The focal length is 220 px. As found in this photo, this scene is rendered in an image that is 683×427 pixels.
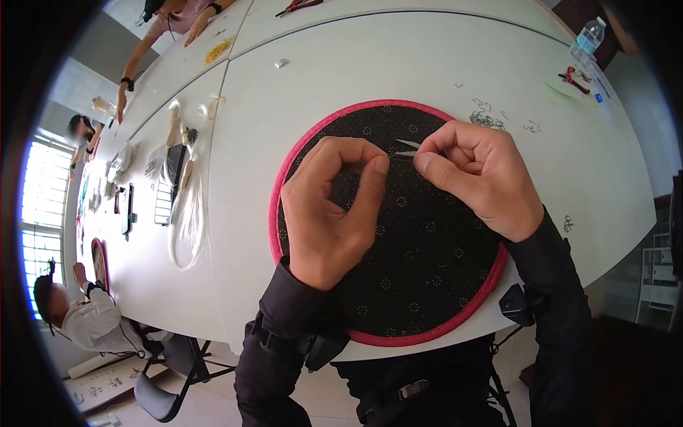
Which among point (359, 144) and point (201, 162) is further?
point (201, 162)

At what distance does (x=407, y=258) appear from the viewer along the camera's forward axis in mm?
233

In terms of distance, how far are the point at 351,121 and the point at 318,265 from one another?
0.615 feet

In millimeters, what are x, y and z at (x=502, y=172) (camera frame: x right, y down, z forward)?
(107, -38, 130)

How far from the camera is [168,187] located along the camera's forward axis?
305 millimetres

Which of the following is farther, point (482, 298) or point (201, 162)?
point (201, 162)

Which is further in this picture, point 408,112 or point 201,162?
point 201,162

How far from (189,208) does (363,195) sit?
324 mm

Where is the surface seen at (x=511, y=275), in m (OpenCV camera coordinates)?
(0.191, 0.062, 0.212)

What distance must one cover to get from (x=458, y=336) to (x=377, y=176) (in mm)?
211

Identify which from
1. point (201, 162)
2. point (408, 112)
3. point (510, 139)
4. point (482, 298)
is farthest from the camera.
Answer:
point (201, 162)

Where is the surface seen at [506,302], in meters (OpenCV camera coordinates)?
(0.157, 0.081, 0.178)

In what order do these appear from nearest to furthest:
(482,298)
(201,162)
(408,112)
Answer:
(482,298)
(408,112)
(201,162)

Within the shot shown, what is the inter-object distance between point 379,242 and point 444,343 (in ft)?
0.49

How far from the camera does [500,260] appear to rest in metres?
0.21

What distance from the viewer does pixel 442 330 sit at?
0.22m

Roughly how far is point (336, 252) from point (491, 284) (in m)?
0.19

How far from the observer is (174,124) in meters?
0.33

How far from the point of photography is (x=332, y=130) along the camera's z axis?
10.09 inches

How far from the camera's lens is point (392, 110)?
0.25 metres

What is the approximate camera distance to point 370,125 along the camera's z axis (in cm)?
25.1

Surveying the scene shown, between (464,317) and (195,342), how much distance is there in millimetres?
1063

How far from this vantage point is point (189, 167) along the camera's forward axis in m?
0.30
